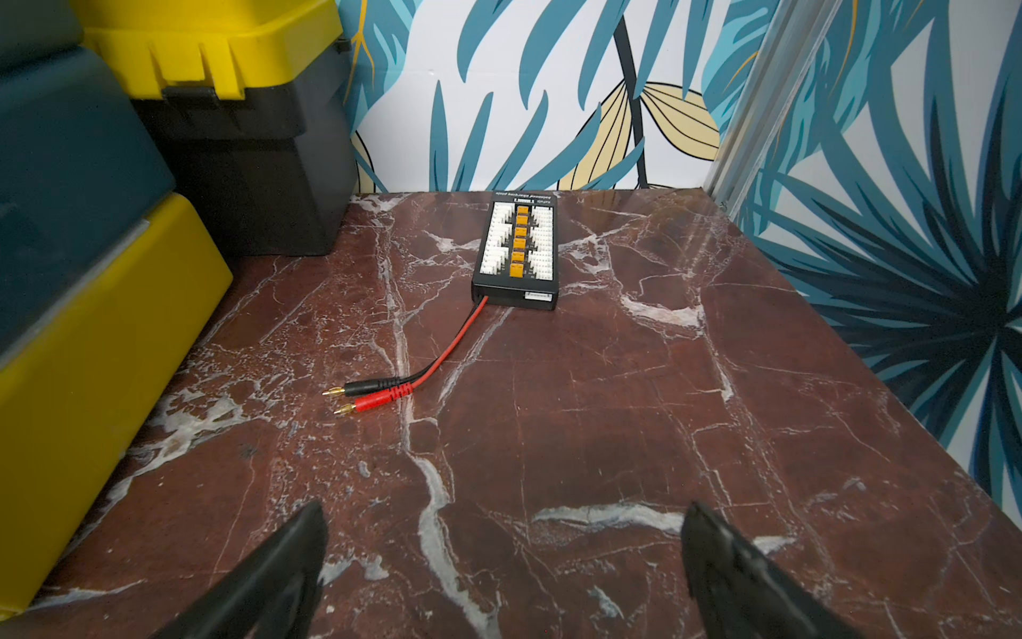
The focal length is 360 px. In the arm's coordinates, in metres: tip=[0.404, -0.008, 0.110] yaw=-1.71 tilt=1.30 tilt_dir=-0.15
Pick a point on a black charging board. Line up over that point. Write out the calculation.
Black charging board: pixel (517, 250)
Going straight down, the gripper lands at: (496, 608)
Offset right in the picture ≈ 0.013 m
Offset up in the picture ≈ 0.223 m
Picture right, in the arm's axes = (cos(yaw), sin(yaw)) = (cos(-1.71), sin(-1.71)) = (-0.139, -0.990)
Picture up, in the arm's axes = (-sin(yaw), cos(yaw)) = (0.990, -0.139)
Move = offset right * picture right + offset up * picture up = 0.013 * (-0.139, -0.990) + 0.223 * (0.990, -0.139) = (0.219, -0.044) m
Target = tip + move = (0.404, -0.008) + (0.219, -0.044) = (0.623, -0.052) m
Distance to move = sqrt(0.219^2 + (-0.044)^2) = 0.223 m
Already lined up (within 0.02 m)? 0.223 >= 0.02, so no
